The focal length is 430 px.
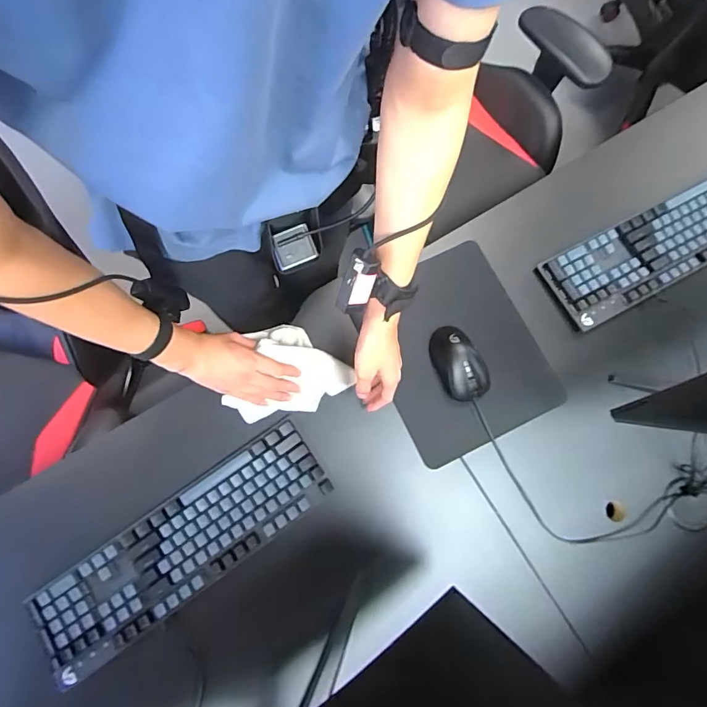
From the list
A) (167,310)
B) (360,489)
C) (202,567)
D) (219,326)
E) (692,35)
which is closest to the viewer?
(167,310)

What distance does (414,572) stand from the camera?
25.58 inches

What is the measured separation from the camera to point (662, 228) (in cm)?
73.9

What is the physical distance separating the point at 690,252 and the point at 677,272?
0.044 meters

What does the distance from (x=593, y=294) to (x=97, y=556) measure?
0.833 meters

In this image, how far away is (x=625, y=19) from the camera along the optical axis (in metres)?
1.663

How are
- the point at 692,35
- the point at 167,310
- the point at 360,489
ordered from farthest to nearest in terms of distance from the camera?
the point at 692,35 → the point at 360,489 → the point at 167,310

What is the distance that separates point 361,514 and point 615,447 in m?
0.398

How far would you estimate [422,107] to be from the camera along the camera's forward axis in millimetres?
350

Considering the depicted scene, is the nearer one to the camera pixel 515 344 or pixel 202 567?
pixel 202 567

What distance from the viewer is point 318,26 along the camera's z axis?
0.260 m

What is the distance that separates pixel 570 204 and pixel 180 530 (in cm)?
109.2

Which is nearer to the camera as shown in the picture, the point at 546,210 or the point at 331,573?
the point at 331,573

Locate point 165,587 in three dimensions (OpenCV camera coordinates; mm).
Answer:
(-254, 311, 595)

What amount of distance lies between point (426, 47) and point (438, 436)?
0.525 meters

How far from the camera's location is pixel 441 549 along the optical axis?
65.6cm

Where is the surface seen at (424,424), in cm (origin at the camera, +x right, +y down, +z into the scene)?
(10.7, 10.6, 69.0)

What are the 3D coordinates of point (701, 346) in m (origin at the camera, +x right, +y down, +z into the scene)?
(0.549, -0.015, 0.722)

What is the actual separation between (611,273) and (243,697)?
0.828 meters

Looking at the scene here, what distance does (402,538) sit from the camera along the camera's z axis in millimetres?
663

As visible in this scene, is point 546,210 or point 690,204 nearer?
point 690,204

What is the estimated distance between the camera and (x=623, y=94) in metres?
1.592

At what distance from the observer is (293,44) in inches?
10.72
